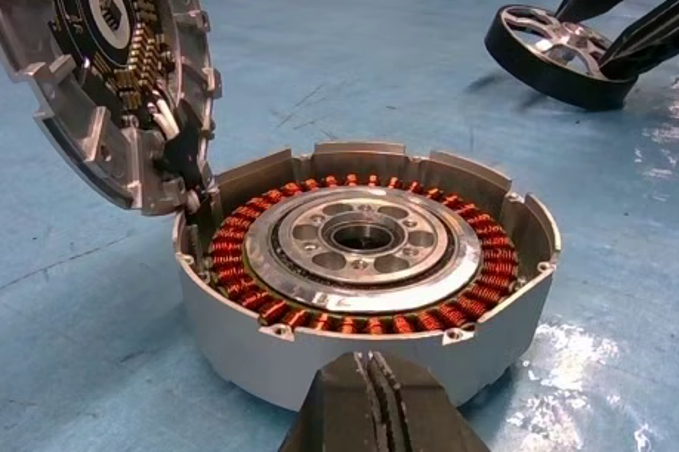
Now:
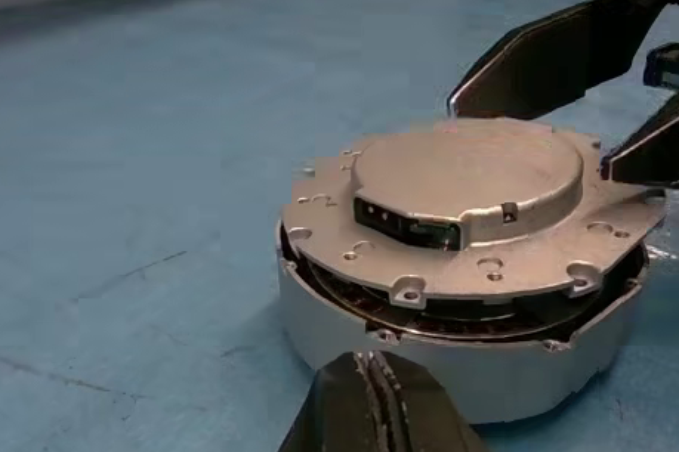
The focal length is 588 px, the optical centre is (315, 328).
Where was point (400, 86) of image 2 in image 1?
[336, 82]
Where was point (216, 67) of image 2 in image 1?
hidden
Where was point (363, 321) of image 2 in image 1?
[258, 316]
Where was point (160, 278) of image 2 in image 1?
[65, 278]
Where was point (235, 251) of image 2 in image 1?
[149, 249]
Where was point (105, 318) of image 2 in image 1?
[0, 321]
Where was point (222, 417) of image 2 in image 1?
[115, 423]
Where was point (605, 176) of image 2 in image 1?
moved
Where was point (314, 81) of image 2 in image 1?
[249, 78]
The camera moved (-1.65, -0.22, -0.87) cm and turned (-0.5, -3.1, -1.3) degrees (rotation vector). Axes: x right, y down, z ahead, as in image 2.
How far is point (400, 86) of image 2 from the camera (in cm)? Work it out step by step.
Match in image 1: (336, 82)
Lens distortion: small
With the camera's turn undone = (336, 82) rotated by (0.5, 3.1, 1.3) degrees = (374, 76)
Parallax in x = 374 - 400 = -26 px
Pixels from centre = 374 - 315 = 59 px
Depth = (focal length * move right - pixels from centre * move ahead) / parallax = (588 * (-1.65) - 59 * (-0.87)) / (-26) = (-970.2 - (-51.33)) / (-26) = -918.87 / (-26) = 35.3 cm
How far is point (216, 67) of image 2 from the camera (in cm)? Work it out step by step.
Match in image 1: hidden, so can't triangulate
Depth: about 39.1 cm
